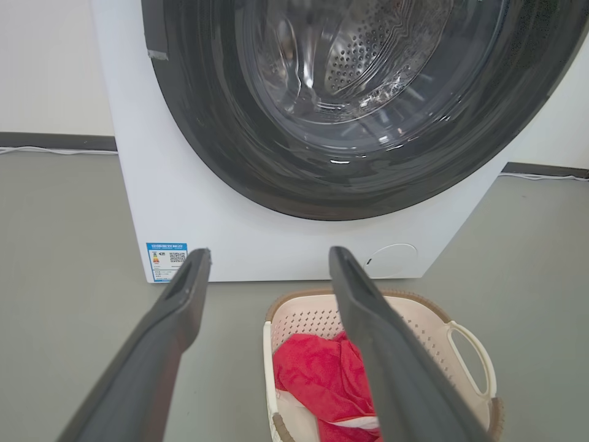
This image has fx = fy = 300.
How far is the surface at <137, 115> from where the picture was taken? Measure in millimetres. Somewhere near 386 millimeters.
How far away does the surface at <174, 243> sit from the point where this was shot? Measure in millimetres. Maybe 550 millimeters.
Has the surface at <287, 341> got more than 300 millimeters of space between it and the camera? (yes/no) Yes
Along the viewing direction, how far away is the surface at <371, 260>? Measure in millimetres. The depth is 677 millimeters.
In this image, is the surface at <340, 425> over 900 millimeters away from the camera? (yes/no) No
How far off is the surface at <585, 169> from whoever took this picture? Measure in millimetres. About 1549 millimeters.
Depth of the surface at <568, 150> from the viewer? Measure in millimetres. It's about 1428 millimeters away.
